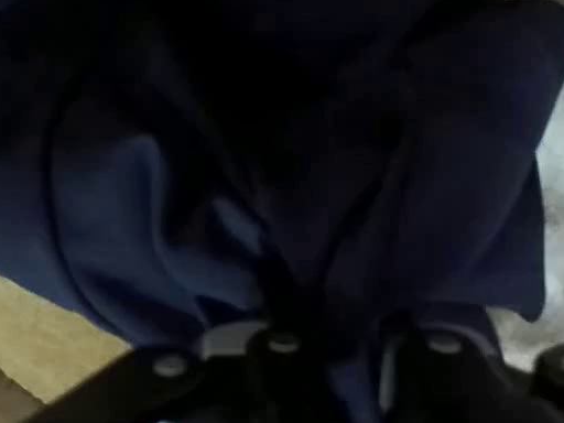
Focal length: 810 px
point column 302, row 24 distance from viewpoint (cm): 18.7
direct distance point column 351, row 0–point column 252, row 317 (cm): 7.6
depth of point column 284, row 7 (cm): 18.9
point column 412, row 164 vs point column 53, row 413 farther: point column 412, row 164
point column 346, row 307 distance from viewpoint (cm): 14.9
